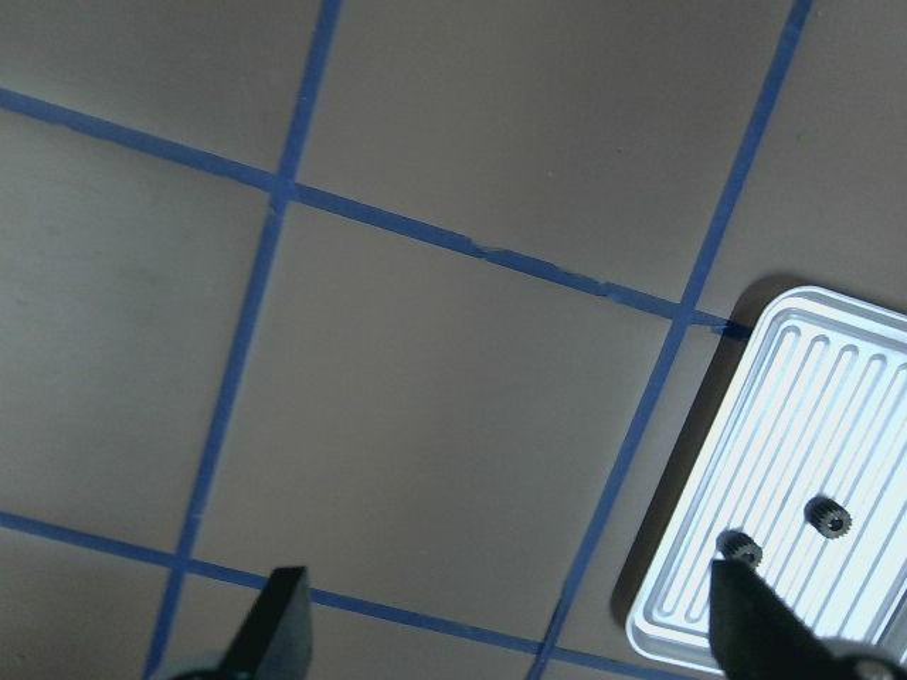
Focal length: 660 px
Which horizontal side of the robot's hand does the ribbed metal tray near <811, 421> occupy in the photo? Right.
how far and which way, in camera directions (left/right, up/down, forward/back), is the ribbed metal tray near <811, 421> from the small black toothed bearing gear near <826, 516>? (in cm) Left 1.3 cm, up 6.1 cm, back 0.5 cm.
